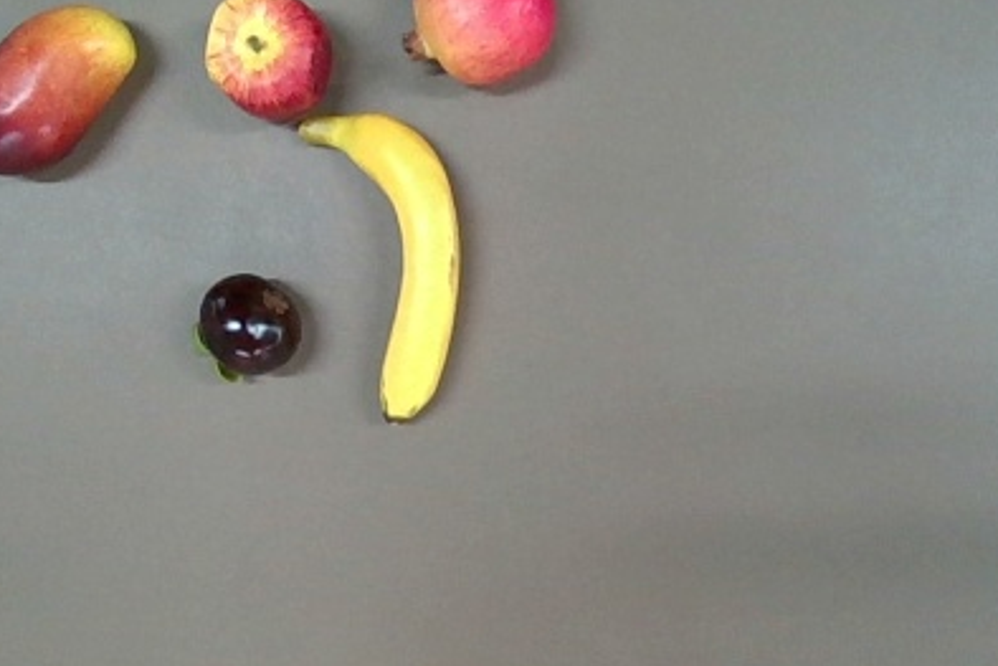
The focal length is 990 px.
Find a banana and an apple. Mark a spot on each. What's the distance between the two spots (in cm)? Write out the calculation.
Banana: pixel (381, 145), depth: about 57.1 cm
Apple: pixel (269, 46), depth: about 53.4 cm
Gap in the image plane: about 7.2 cm
Depth gap = 57.1 - 53.4 = 3.7 cm
Straight-line distance = sqrt(gap in the image plane^2 + depth gap^2) = sqrt(7.2^2 + 3.7^2) = 8.1 cm
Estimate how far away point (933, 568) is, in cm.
62.9
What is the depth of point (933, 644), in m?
0.637
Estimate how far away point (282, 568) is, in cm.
64.6
